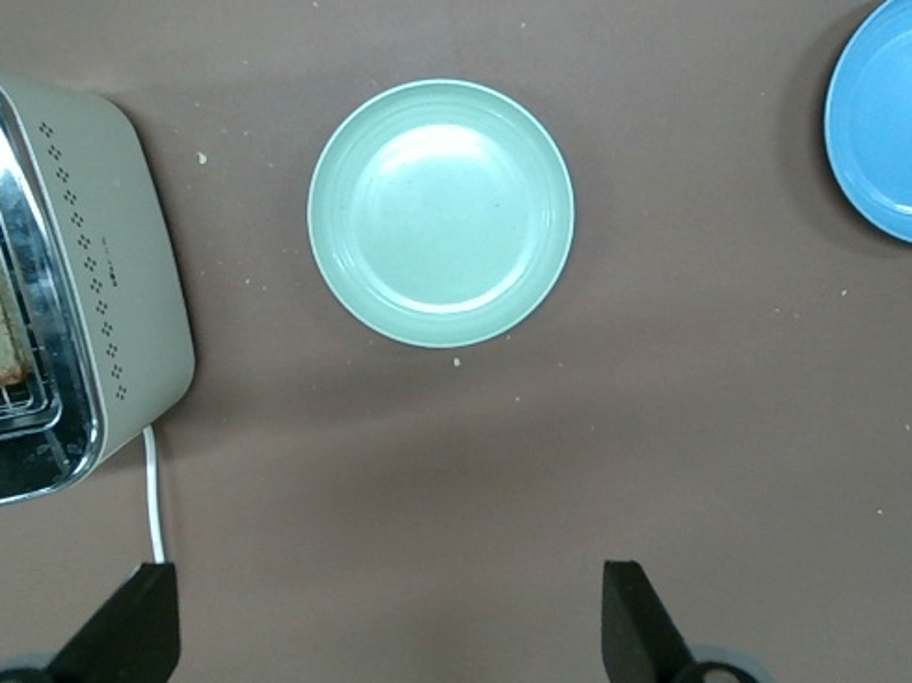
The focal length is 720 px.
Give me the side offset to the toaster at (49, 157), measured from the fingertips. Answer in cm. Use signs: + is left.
+20.9
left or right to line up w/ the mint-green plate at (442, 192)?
right
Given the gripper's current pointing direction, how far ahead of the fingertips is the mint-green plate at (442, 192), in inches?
15.7
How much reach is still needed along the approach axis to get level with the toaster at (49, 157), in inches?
9.9
